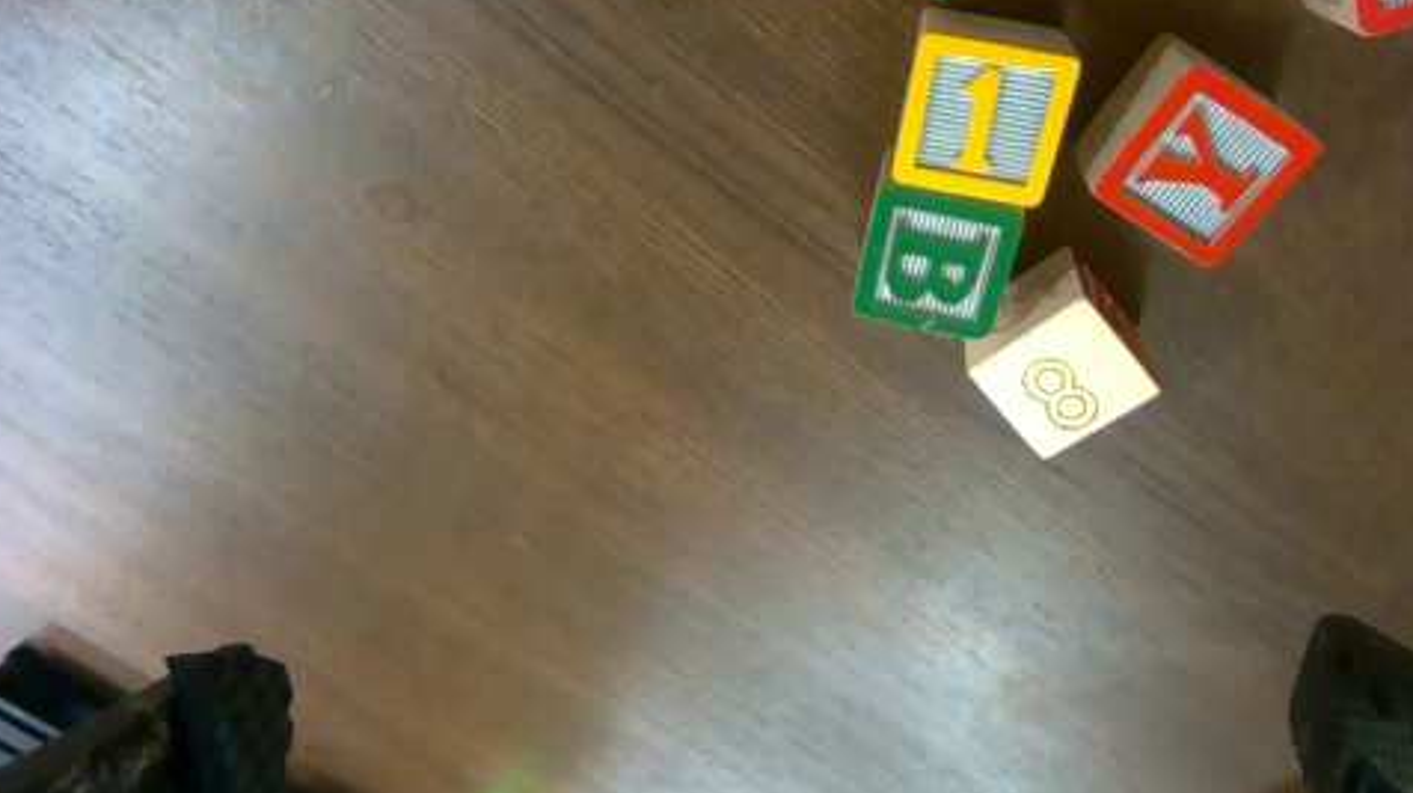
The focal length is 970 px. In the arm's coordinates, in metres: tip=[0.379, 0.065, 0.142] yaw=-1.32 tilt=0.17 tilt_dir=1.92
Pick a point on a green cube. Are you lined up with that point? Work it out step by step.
Green cube: at (942, 239)
Spot straight below the gripper: (854, 253)
Error right in the picture ≈ 0.018 m
Error up in the picture ≈ 0.006 m
Picture right, in the arm's axes = (cos(yaw), sin(yaw)) = (cos(-1.32), sin(-1.32)) = (0.248, -0.969)
Picture up, in the arm's axes = (-sin(yaw), cos(yaw)) = (0.969, 0.248)
Move = error right × picture right + error up × picture up = 0.018 × (0.248, -0.969) + 0.006 × (0.969, 0.248) = (0.010, -0.016) m
New position = tip + move = (0.379, 0.065) + (0.010, -0.016) = (0.389, 0.049) m
Distance to move = √(0.010² + (-0.016)²) = 0.019 m
Lined up (within 0.02 m)? 0.019 < 0.02, so yes
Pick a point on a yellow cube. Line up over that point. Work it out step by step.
Yellow cube: at (992, 69)
Spot straight below the gripper: (854, 253)
Error right in the picture ≈ 0.024 m
Error up in the picture ≈ 0.039 m
Picture right, in the arm's axes = (cos(yaw), sin(yaw)) = (cos(-1.32), sin(-1.32)) = (0.248, -0.969)
Picture up, in the arm's axes = (-sin(yaw), cos(yaw)) = (0.969, 0.248)
Move = error right × picture right + error up × picture up = 0.024 × (0.248, -0.969) + 0.039 × (0.969, 0.248) = (0.044, -0.014) m
New position = tip + move = (0.379, 0.065) + (0.044, -0.014) = (0.423, 0.051) m
Distance to move = √(0.044² + (-0.014)²) = 0.046 m
Lined up before moving (within 0.02 m)? 0.046 ≥ 0.02, so no
